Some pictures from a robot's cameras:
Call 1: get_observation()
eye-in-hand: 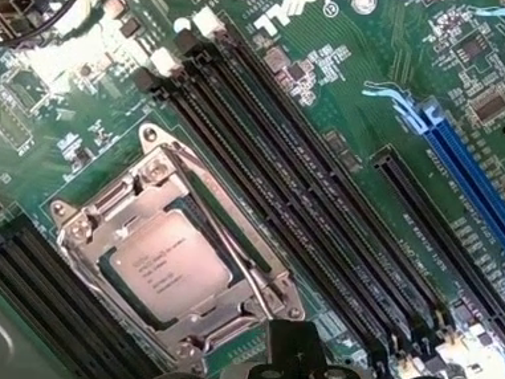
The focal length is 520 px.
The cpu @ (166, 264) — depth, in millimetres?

217mm.

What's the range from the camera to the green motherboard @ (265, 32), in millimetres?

189mm.

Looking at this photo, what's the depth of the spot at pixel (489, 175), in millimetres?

190mm.

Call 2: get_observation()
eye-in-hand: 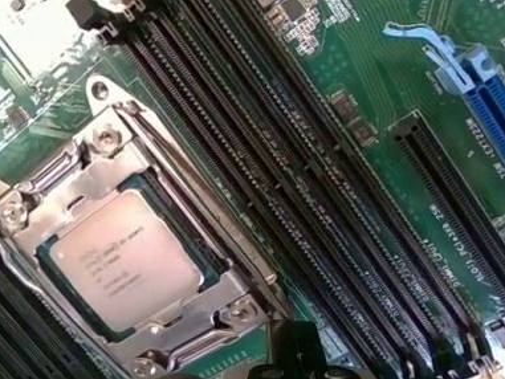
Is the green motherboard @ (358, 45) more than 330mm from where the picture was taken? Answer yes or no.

No.

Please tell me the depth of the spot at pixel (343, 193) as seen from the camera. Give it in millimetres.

152mm.

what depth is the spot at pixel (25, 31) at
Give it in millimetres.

159mm.

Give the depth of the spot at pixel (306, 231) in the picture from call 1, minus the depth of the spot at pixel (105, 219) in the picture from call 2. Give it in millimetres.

40mm.

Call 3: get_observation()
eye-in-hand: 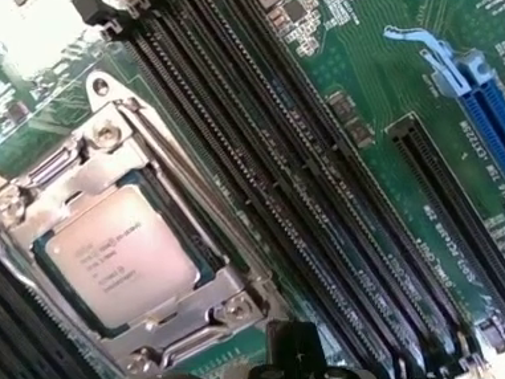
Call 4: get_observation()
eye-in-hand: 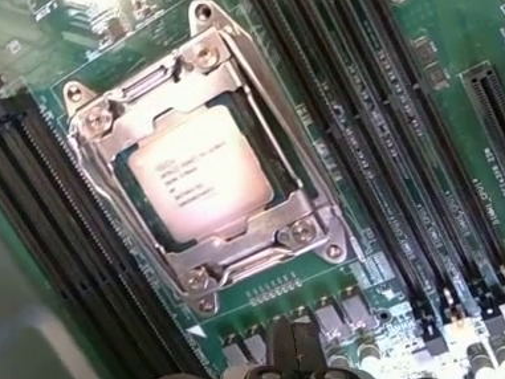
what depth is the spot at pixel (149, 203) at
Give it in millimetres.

194mm.

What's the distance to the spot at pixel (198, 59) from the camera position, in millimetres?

173mm.

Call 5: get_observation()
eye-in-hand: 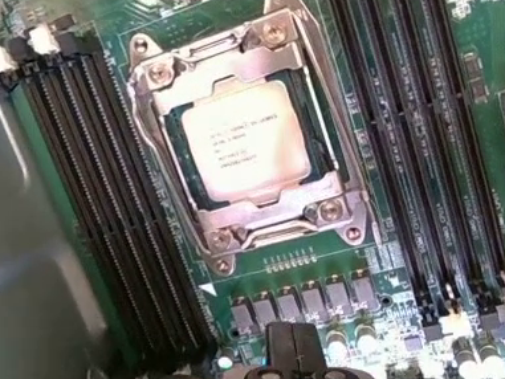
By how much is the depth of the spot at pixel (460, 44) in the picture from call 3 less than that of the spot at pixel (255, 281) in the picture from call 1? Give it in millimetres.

72mm.

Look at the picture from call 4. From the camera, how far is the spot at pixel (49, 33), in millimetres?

187mm.

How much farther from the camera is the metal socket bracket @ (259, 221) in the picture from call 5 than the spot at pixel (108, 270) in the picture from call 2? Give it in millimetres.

37mm.

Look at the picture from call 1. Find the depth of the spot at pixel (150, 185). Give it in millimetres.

212mm.

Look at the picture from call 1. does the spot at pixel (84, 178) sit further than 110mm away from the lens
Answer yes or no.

Yes.

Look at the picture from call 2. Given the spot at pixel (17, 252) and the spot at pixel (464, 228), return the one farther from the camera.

The spot at pixel (17, 252).

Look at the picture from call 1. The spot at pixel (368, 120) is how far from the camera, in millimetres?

192mm.

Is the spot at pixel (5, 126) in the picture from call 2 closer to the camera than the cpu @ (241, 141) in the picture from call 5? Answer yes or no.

Yes.

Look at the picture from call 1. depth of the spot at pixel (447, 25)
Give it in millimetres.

177mm.

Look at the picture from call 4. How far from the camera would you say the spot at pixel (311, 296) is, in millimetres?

200mm.

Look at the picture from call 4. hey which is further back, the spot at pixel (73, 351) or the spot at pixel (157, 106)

The spot at pixel (73, 351).

